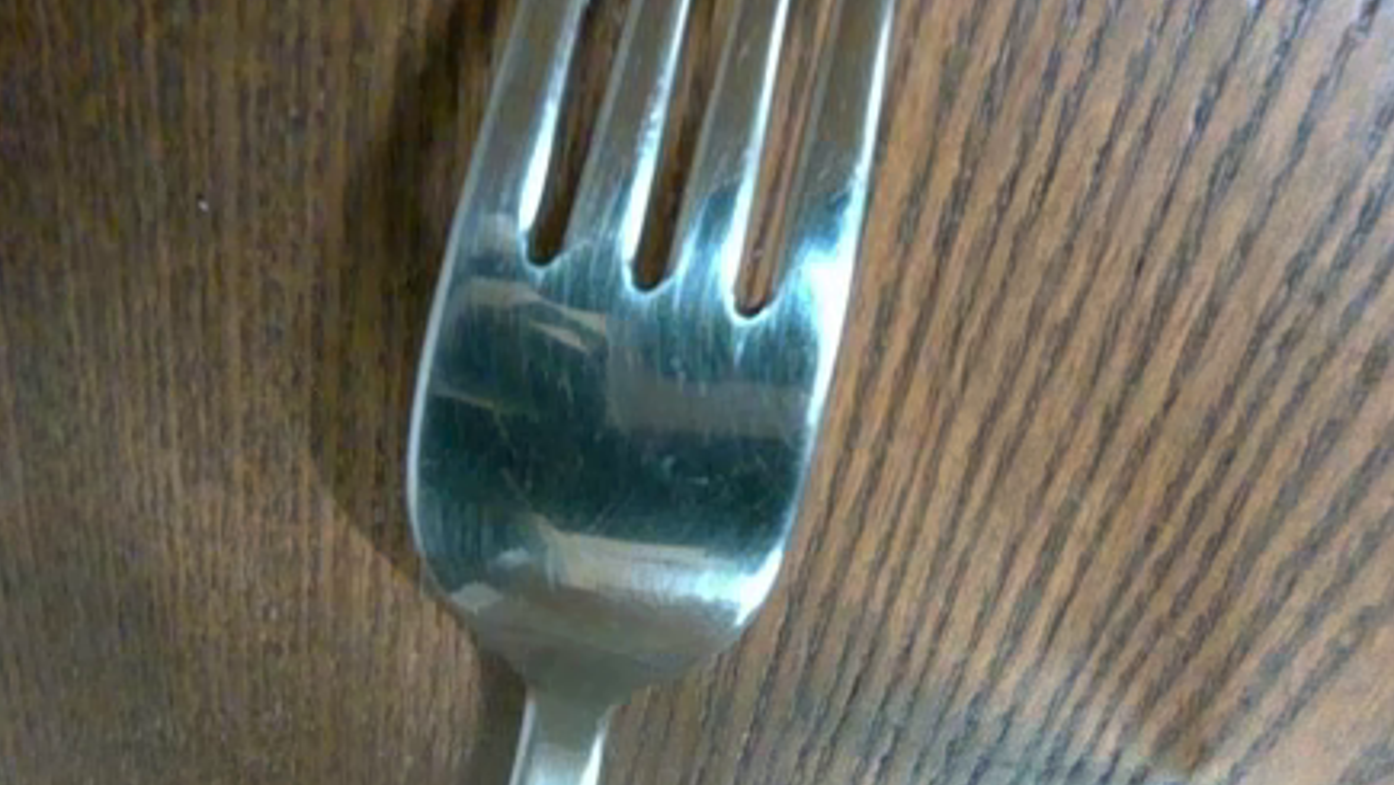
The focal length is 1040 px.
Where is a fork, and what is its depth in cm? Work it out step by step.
Position in the image: (623, 395)
Endpoints: (413, 452), (788, 537)
Size in the image = √((788 - 413)² + (537 - 452)²) = 385 px
Actual size ≈ 3.2 cm
Depth = focal length · actual size / size in the image = 1040 · 3.2 / 385 = 8.6 cm
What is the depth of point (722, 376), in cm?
8.2
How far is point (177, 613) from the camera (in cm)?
9.9
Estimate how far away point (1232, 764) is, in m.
0.101
